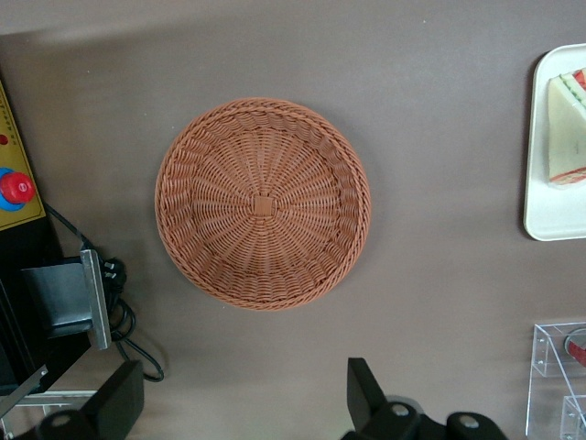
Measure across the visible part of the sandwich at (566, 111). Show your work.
True span ≈ 14.6 cm
Endpoints: (566, 73), (566, 183)
Apparent span = 183 - 73 = 110 px
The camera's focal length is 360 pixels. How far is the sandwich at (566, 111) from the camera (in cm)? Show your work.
Distance from the camera = focal length · true span / apparent span = 360 · 14.6 / 110 = 47.8 cm
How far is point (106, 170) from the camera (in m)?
0.529
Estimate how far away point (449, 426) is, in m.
0.099
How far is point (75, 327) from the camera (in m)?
0.519
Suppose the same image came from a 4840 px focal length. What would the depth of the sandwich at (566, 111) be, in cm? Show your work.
Distance from the camera = focal length · true span / apparent span = 4840 · 14.6 / 110 = 642.4 cm
